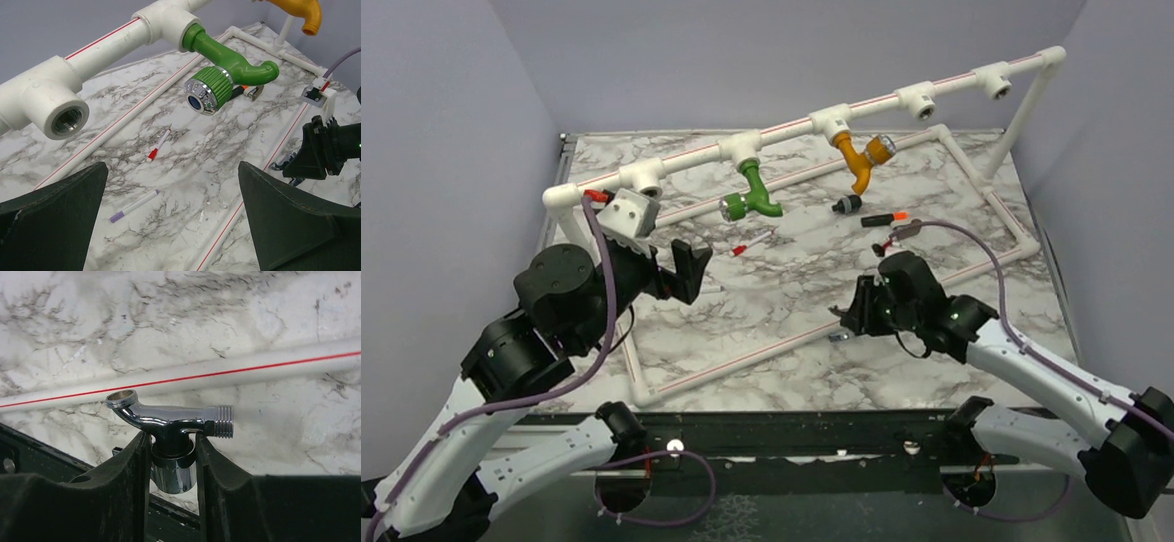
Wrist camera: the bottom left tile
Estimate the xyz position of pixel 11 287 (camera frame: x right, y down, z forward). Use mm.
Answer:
(-239, -169, 308)

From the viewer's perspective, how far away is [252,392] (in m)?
0.218

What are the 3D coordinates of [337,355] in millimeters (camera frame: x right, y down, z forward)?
(123, -41, 173)

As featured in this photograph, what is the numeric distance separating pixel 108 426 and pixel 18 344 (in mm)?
192

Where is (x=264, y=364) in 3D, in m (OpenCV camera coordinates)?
(0.069, -0.037, 0.186)

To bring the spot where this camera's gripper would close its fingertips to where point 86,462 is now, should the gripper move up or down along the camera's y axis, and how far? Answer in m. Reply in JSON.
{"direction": "down", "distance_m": 0.060}

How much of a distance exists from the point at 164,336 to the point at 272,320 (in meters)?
0.110

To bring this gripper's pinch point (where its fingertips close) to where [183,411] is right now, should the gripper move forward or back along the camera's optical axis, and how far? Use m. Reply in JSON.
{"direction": "back", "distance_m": 0.021}

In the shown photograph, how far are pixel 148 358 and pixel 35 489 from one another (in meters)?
0.230

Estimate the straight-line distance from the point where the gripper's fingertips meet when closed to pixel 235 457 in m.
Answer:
0.114

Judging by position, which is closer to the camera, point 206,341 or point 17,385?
point 206,341

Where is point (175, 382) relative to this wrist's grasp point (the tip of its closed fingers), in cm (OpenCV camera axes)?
(-0.1, -4.4, 7.0)

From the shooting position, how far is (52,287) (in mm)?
282

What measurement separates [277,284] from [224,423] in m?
0.149

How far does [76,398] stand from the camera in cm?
27.2

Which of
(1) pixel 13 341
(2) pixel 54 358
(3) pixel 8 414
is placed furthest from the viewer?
(3) pixel 8 414

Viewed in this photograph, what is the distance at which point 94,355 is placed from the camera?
279mm

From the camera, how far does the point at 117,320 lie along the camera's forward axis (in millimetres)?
257

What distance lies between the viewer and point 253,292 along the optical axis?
0.653 feet

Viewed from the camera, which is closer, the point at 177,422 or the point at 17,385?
the point at 177,422

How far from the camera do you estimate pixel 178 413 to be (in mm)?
127

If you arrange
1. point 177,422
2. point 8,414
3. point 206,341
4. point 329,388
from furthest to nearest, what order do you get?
point 8,414 > point 206,341 > point 329,388 > point 177,422

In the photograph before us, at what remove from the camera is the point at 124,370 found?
267 millimetres

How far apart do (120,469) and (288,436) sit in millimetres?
182

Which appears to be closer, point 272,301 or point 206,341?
point 272,301

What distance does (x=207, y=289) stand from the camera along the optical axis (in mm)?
213

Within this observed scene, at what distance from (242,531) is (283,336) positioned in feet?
0.671
